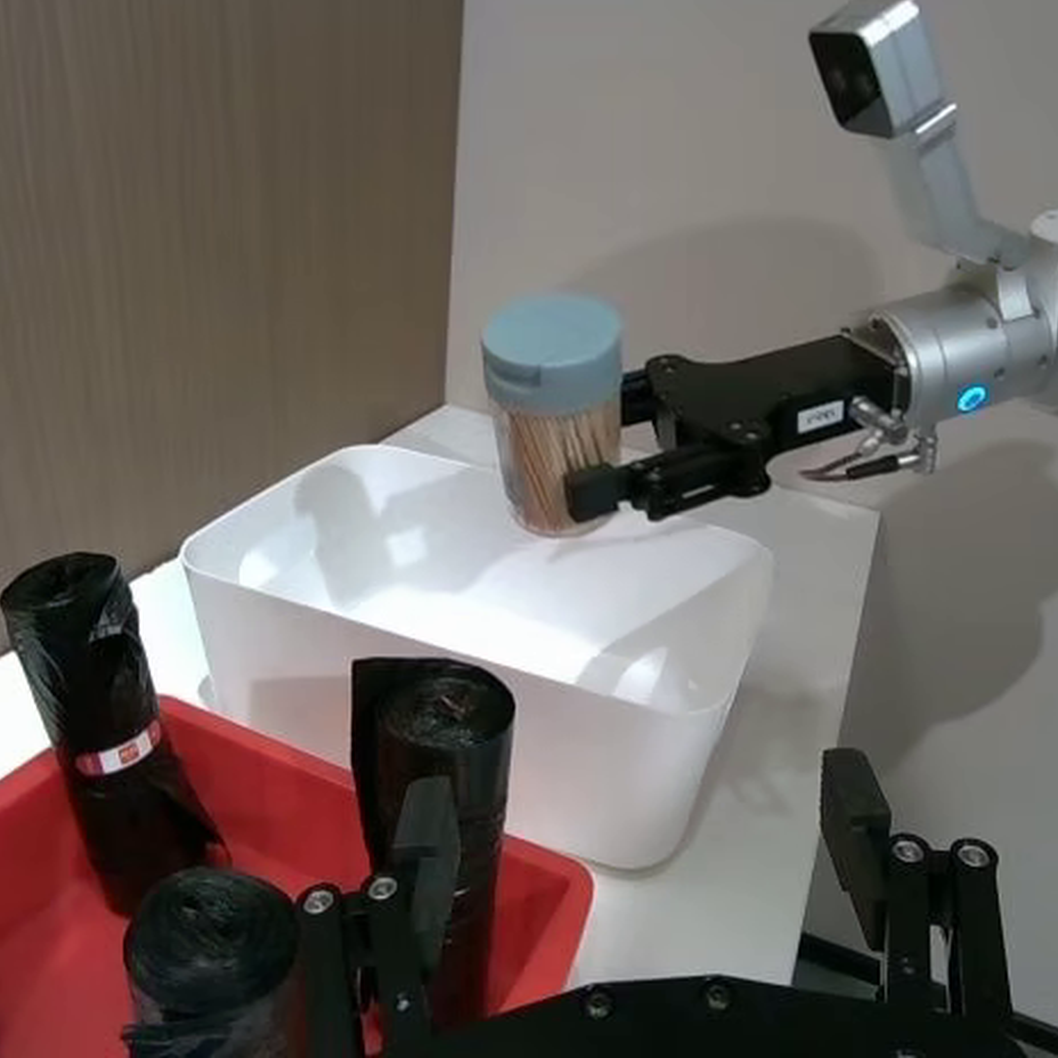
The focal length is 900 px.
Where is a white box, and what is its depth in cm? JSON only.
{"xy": [386, 550], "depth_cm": 63.7}
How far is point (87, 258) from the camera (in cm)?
54.0
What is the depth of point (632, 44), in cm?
82.2
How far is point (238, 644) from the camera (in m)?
0.463
